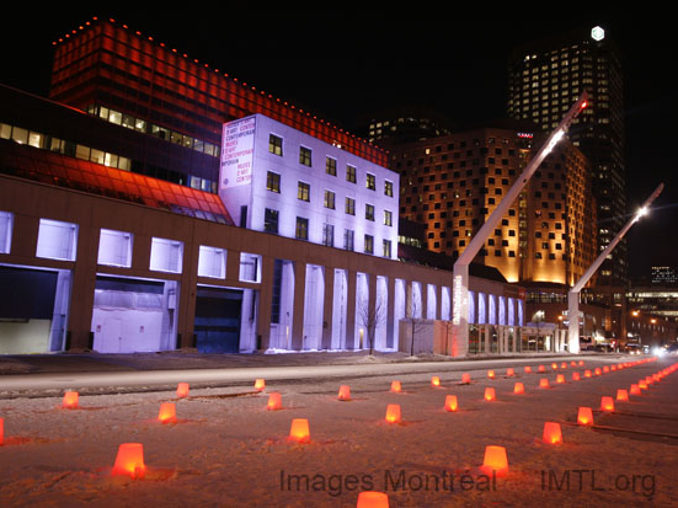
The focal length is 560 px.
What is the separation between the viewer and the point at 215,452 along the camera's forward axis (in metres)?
7.78

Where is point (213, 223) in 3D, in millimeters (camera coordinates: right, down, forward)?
(-8573, -2100, 38130)

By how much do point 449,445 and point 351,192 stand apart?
46.0 metres

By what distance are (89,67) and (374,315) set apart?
31.9 meters

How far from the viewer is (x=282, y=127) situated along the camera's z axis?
46664 mm

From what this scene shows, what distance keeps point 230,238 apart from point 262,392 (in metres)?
24.9

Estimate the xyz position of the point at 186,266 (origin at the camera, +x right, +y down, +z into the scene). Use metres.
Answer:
(-9.88, 0.80, 36.17)

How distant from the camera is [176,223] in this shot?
118 feet

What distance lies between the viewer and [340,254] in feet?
159

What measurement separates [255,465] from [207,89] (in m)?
50.8

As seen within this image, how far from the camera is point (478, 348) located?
161ft

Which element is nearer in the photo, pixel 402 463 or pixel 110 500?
pixel 110 500

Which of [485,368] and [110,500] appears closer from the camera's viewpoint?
[110,500]

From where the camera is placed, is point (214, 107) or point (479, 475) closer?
point (479, 475)

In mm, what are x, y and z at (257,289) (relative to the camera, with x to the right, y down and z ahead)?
(-5975, 2628, 41048)

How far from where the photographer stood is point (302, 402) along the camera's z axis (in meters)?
13.8

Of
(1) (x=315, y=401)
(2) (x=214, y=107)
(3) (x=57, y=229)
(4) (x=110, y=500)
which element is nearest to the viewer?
(4) (x=110, y=500)

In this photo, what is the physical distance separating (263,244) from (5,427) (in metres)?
32.8

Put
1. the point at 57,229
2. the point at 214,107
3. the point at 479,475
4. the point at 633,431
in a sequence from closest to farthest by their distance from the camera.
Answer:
the point at 479,475, the point at 633,431, the point at 57,229, the point at 214,107

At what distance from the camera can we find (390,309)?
5353 centimetres

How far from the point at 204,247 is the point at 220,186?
875cm

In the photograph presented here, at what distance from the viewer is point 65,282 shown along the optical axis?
31605 mm

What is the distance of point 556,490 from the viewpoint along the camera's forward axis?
6.34 meters
